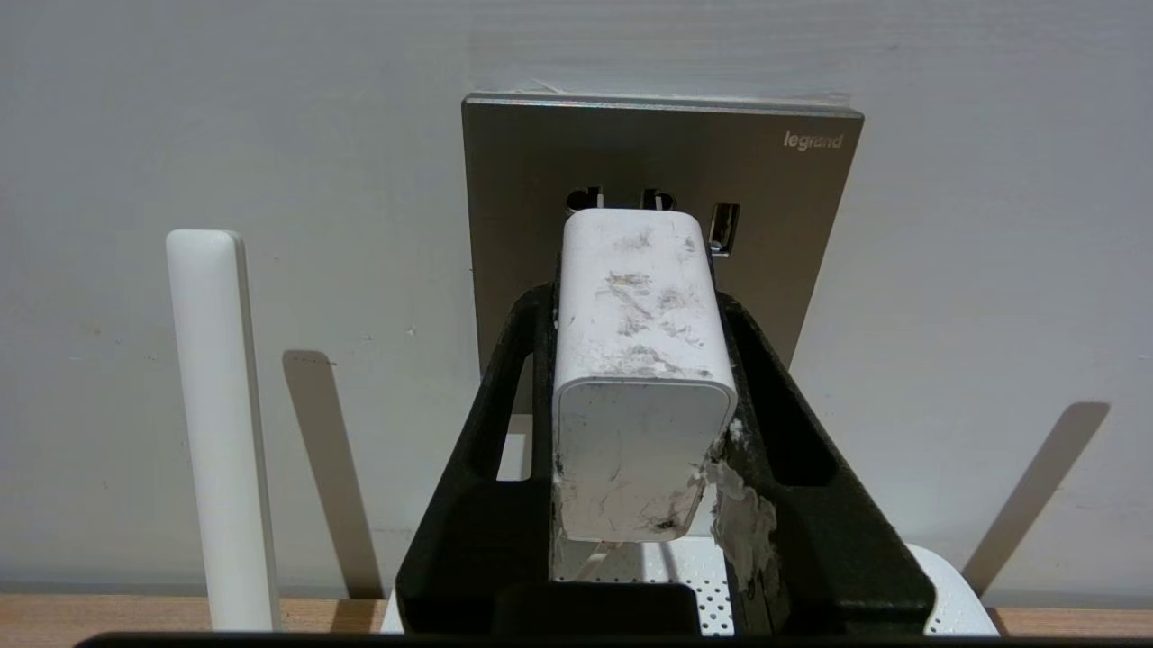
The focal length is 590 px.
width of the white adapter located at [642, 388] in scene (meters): 0.027
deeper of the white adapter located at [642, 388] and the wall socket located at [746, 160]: wall socket
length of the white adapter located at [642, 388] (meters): 0.065
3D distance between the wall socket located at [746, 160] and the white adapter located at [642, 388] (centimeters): 6.3
